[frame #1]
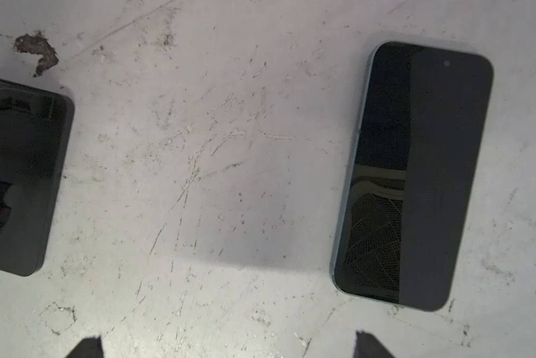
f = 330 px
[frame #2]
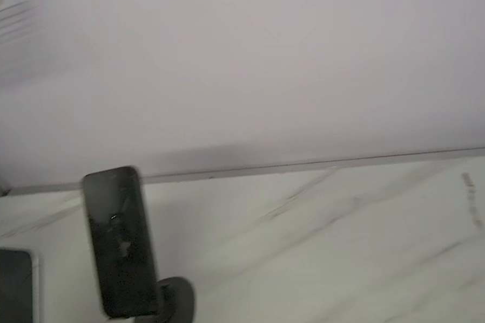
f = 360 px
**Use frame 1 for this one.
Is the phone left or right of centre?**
right

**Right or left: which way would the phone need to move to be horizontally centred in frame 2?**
right

